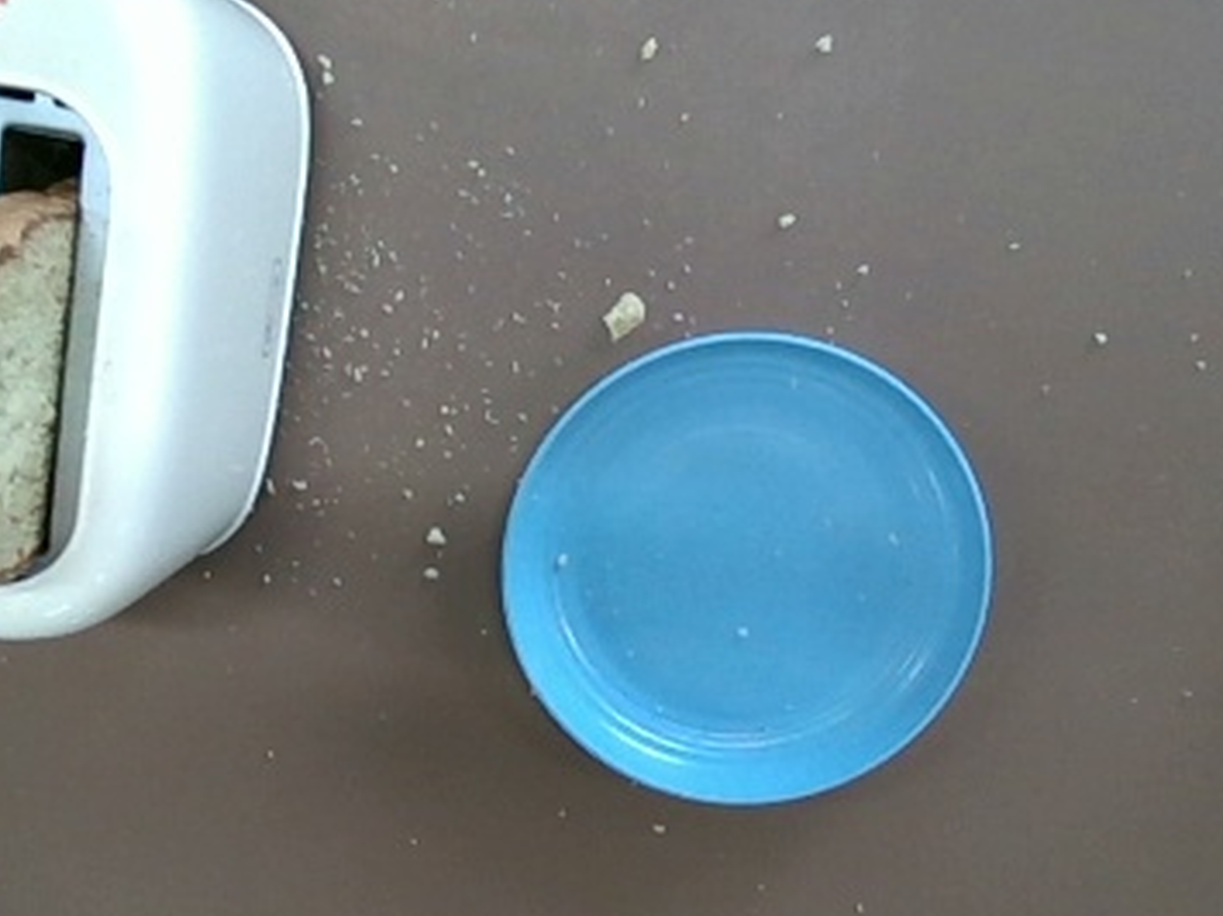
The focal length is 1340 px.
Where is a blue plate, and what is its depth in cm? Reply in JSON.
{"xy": [752, 535], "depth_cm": 55.9}
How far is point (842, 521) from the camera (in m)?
0.554
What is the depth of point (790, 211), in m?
0.536
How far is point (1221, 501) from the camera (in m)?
0.548
